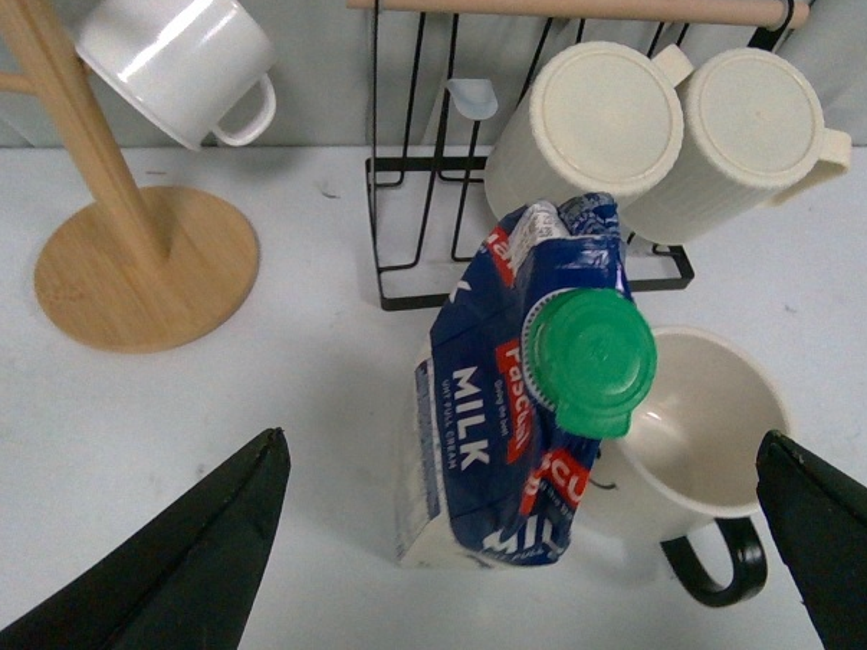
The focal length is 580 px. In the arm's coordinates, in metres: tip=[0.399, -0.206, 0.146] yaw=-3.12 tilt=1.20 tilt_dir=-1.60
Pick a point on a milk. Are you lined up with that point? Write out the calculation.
Milk: pixel (496, 442)
Going straight down, the gripper lands at: (400, 641)
Gap right in the picture: about 0.017 m
Gap up in the picture: about 0.040 m
Picture right, in the arm's axes = (cos(yaw), sin(yaw)) = (cos(-3.12), sin(-3.12)) = (-1.000, -0.022)
Picture up, in the arm's axes = (-sin(yaw), cos(yaw)) = (0.022, -1.000)
Move = gap right * picture right + gap up * picture up = 0.017 * (-1.000, -0.022) + 0.040 * (0.022, -1.000) = (-0.016, -0.040) m
Target = tip + move = (0.399, -0.206) + (-0.016, -0.040) = (0.383, -0.246) m
Length of the move = sqrt((-0.016)^2 + (-0.040)^2) = 0.043 m
Lined up (within 0.02 m)? 0.043 >= 0.02, so no
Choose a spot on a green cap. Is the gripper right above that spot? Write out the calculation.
Green cap: pixel (588, 361)
Going straight down, the gripper lands at: (400, 641)
Gap right in the picture: about 0.026 m
Gap up in the picture: about 0.031 m
Picture right, in the arm's axes = (cos(yaw), sin(yaw)) = (cos(-3.12), sin(-3.12)) = (-1.000, -0.022)
Picture up, in the arm's axes = (-sin(yaw), cos(yaw)) = (0.022, -1.000)
Move = gap right * picture right + gap up * picture up = 0.026 * (-1.000, -0.022) + 0.031 * (0.022, -1.000) = (-0.025, -0.032) m
Target = tip + move = (0.399, -0.206) + (-0.025, -0.032) = (0.374, -0.238) m
Length of the move = sqrt((-0.025)^2 + (-0.032)^2) = 0.041 m
Lined up (within 0.02 m)? 0.041 >= 0.02, so no
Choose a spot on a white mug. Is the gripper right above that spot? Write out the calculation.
White mug: pixel (180, 46)
Going straight down, the gripper lands at: (400, 641)
Gap right in the picture: about -0.127 m
Gap up in the picture: about 0.200 m
Picture right, in the arm's axes = (cos(yaw), sin(yaw)) = (cos(-3.12), sin(-3.12)) = (-1.000, -0.022)
Picture up, in the arm's axes = (-sin(yaw), cos(yaw)) = (0.022, -1.000)
Move = gap right * picture right + gap up * picture up = -0.127 * (-1.000, -0.022) + 0.200 * (0.022, -1.000) = (0.131, -0.197) m
Target = tip + move = (0.399, -0.206) + (0.131, -0.197) = (0.530, -0.403) m
Length of the move = sqrt(0.131^2 + (-0.197)^2) = 0.237 m
Lined up (within 0.02 m)? 0.237 >= 0.02, so no
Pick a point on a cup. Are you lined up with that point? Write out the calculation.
Cup: pixel (712, 426)
Going straight down, the gripper lands at: (400, 641)
Gap right in the picture: about 0.163 m
Gap up in the picture: about 0.105 m
Picture right, in the arm's axes = (cos(yaw), sin(yaw)) = (cos(-3.12), sin(-3.12)) = (-1.000, -0.022)
Picture up, in the arm's axes = (-sin(yaw), cos(yaw)) = (0.022, -1.000)
Move = gap right * picture right + gap up * picture up = 0.163 * (-1.000, -0.022) + 0.105 * (0.022, -1.000) = (-0.161, -0.109) m
Target = tip + move = (0.399, -0.206) + (-0.161, -0.109) = (0.238, -0.315) m
Length of the move = sqrt((-0.161)^2 + (-0.109)^2) = 0.194 m
Lined up (within 0.02 m)? 0.194 >= 0.02, so no
